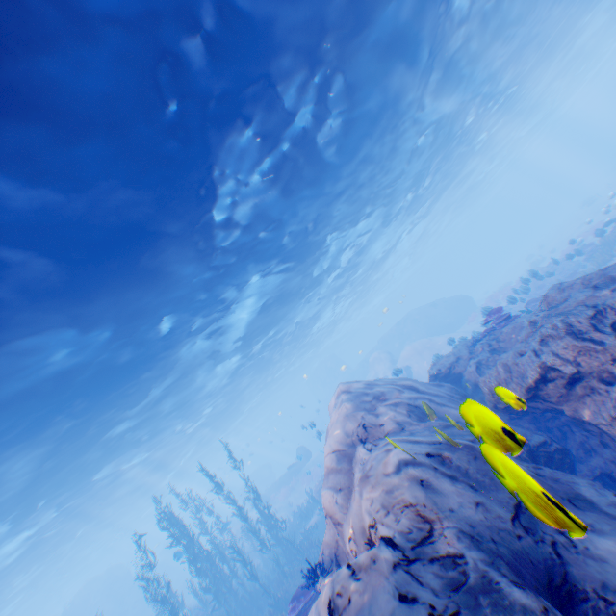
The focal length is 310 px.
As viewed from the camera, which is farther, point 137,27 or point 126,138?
point 126,138

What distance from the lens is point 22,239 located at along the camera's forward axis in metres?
6.88

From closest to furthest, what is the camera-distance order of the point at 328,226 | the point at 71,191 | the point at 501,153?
the point at 71,191 < the point at 328,226 < the point at 501,153

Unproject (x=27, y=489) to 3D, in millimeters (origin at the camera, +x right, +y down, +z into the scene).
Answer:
(-14055, 9089, 15430)

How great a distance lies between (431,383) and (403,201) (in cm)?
1947

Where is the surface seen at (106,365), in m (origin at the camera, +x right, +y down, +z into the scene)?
(-8.22, 2.33, 12.55)

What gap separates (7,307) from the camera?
25.5ft

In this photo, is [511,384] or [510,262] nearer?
[511,384]

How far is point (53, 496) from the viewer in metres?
18.3

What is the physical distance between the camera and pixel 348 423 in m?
7.93

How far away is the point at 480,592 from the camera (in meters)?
2.75

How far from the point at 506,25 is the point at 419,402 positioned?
20078 millimetres

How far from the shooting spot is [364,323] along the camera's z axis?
254ft

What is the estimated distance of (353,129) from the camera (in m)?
12.9

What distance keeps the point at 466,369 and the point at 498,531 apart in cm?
764

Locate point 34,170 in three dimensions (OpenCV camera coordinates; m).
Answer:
(-5.44, -2.73, 6.12)

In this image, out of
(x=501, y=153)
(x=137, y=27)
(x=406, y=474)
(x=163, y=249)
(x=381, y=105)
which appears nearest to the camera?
(x=406, y=474)

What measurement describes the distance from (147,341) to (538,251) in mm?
49195

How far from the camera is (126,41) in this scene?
570 centimetres

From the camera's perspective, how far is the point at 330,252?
71.6 feet

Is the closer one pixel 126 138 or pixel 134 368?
pixel 126 138

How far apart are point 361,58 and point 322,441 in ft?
205

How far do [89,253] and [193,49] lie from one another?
5.61 m
